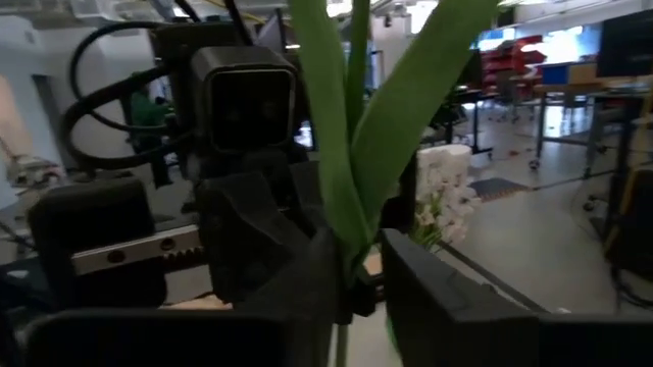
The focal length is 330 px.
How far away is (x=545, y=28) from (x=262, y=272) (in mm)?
5939

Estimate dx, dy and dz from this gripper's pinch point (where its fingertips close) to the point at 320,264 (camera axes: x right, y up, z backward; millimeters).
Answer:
(-13, 0, 30)

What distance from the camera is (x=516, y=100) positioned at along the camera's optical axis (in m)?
5.069

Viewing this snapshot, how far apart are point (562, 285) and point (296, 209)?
2.417 metres

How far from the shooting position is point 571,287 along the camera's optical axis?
6.500 ft

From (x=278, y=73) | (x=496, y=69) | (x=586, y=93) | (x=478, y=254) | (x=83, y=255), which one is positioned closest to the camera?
(x=83, y=255)

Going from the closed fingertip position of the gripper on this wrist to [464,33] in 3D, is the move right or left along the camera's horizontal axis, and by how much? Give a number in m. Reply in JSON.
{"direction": "right", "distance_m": 0.019}

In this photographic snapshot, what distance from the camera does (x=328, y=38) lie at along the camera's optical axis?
8.6 centimetres

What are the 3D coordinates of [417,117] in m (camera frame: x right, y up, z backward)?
(0.022, 0.017, -0.081)

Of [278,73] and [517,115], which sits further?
[517,115]

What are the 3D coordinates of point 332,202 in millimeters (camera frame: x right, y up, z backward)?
(1, -5, -97)

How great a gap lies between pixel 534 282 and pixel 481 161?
2940 mm

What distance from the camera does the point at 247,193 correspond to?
144 mm

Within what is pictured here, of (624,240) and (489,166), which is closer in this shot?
(624,240)

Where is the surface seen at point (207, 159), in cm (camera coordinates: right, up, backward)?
(-6.4, 1.4, -17.3)

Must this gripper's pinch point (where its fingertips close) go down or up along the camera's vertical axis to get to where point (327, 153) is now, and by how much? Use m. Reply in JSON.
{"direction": "up", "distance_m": 0.028}

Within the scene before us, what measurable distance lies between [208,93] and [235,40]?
0.076 m

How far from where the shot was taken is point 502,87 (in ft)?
16.418

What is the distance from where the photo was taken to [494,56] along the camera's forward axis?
5032mm

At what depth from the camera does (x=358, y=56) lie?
87mm

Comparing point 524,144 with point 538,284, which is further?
point 524,144

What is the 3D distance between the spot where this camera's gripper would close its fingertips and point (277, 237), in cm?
3.6

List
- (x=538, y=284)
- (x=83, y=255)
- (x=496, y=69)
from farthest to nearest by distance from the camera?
(x=496, y=69), (x=538, y=284), (x=83, y=255)

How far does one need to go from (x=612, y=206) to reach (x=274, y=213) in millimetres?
2710

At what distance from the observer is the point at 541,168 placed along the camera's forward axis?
161.78 inches

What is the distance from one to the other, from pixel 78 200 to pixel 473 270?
2459 mm

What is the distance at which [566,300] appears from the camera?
1.881 metres
